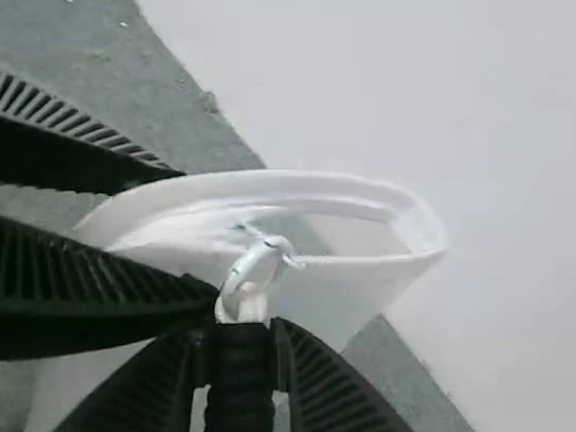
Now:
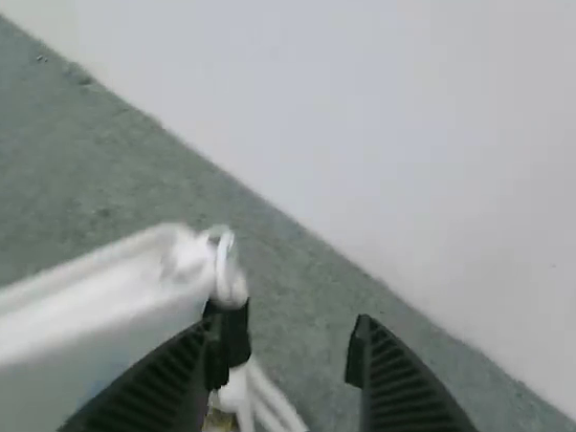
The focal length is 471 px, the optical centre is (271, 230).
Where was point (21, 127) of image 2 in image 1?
[157, 125]
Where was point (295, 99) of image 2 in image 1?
[397, 176]
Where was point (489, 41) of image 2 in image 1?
out of view
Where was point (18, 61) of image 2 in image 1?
[165, 76]
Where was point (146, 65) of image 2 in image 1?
[271, 113]
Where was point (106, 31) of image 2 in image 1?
[247, 77]
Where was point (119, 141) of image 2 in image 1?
[229, 165]
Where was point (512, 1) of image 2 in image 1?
out of view
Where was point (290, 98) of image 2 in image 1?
[393, 174]
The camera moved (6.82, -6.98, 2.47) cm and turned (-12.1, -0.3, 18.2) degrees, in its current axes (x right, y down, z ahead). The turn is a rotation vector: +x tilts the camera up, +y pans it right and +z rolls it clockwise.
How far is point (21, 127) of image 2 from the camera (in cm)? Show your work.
Match in image 1: (157, 125)
Lens distortion: small
Corrected for the turn = (157, 125) rotated by (12.1, 0.3, -18.2) degrees = (107, 60)
Disparity in x = 107 - 21 = 86 px
Pixels from centre = 107 - 271 = -164 px
Depth = (focal length * move right - pixels from centre * move ahead) / disparity = (471 * 6.82 - (-164) * 2.47) / 86 = (3212.22 - (-405.08)) / 86 = 3617.3 / 86 = 42.1 cm
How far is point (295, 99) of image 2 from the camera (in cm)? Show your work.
Match in image 1: (397, 176)
Lens distortion: small
Corrected for the turn = (397, 176) rotated by (12.1, 0.3, -18.2) degrees = (366, 32)
Disparity in x = 366 - 295 = 71 px
Pixels from centre = 366 - 271 = 95 px
Depth = (focal length * move right - pixels from centre * move ahead) / disparity = (471 * 6.82 - 95 * 2.47) / 71 = (3212.22 - 234.65) / 71 = 2977.57 / 71 = 41.9 cm
